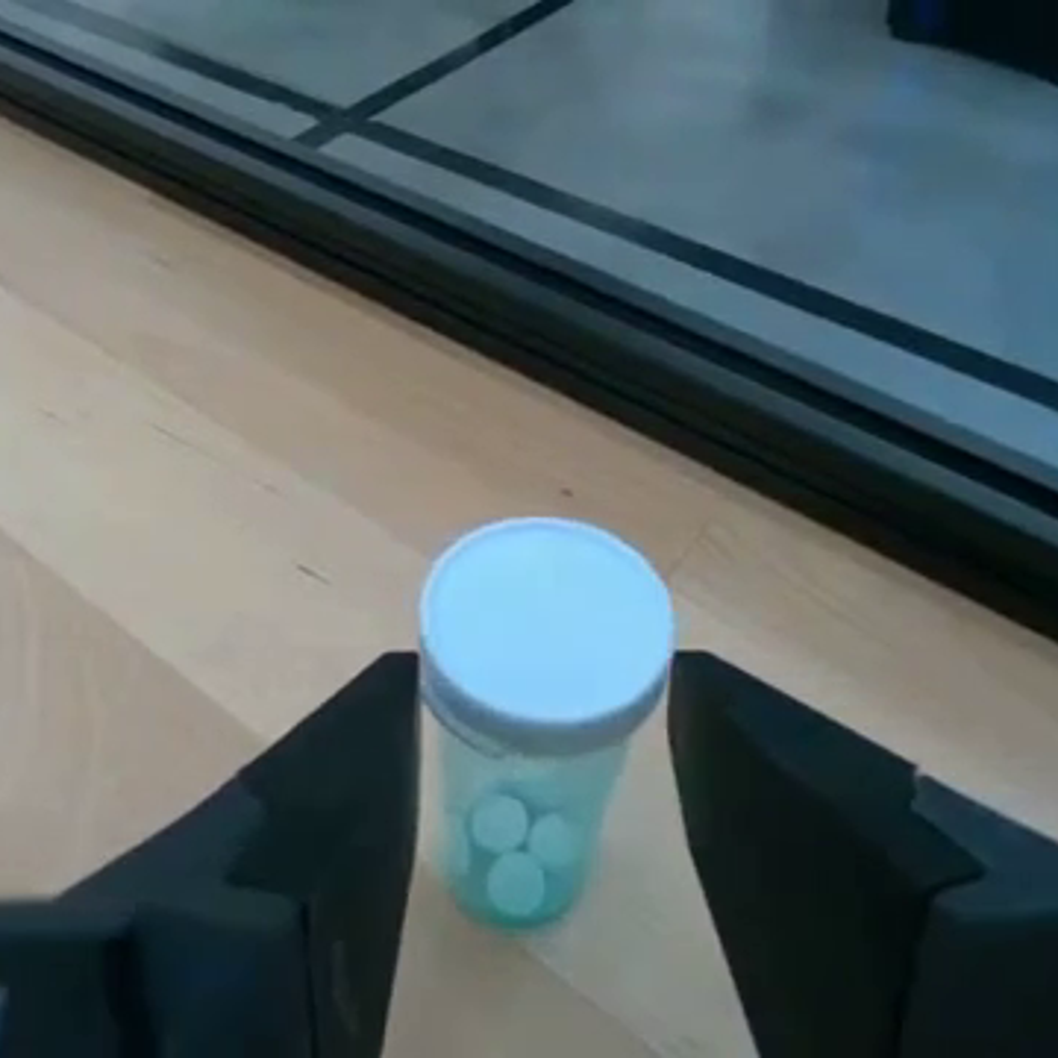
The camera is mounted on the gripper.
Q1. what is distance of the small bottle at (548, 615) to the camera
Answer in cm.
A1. about 9.8cm

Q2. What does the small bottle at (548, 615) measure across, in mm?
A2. about 20mm

